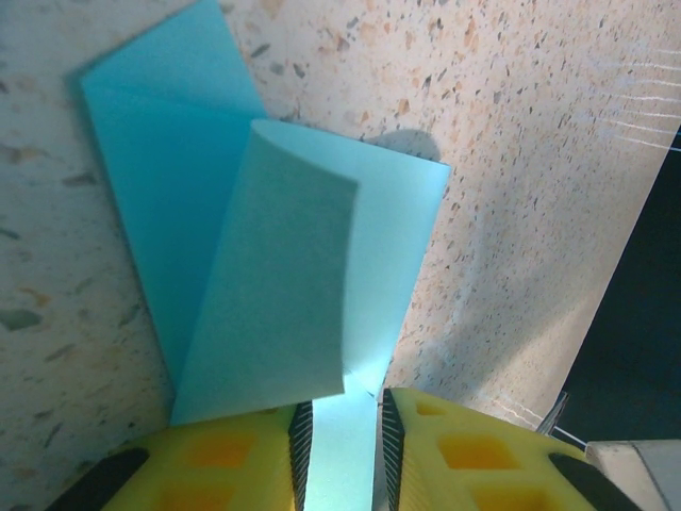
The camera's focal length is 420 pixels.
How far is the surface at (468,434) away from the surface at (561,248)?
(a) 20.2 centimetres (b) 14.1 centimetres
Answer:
a
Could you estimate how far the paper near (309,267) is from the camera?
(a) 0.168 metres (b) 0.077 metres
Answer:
b
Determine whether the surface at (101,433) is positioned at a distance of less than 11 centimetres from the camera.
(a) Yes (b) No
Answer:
a
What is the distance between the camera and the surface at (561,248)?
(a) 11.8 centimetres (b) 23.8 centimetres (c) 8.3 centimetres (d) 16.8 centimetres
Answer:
b
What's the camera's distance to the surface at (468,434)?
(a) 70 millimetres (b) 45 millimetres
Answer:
a
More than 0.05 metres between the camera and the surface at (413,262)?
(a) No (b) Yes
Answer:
b
